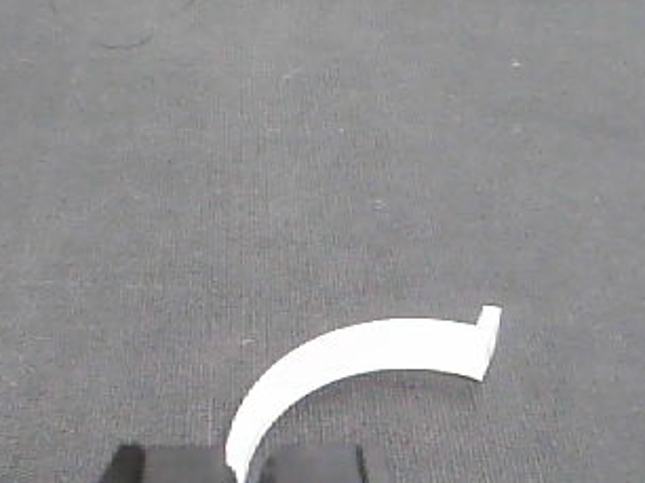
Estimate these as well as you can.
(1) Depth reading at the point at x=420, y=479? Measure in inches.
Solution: 17.1 inches.
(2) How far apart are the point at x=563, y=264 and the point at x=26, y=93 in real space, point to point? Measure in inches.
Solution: 13.4 inches.
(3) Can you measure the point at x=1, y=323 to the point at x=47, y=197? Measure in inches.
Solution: 3.9 inches.
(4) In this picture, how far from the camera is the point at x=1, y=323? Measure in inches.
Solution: 19.2 inches.
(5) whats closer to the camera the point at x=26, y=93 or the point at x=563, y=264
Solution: The point at x=563, y=264.
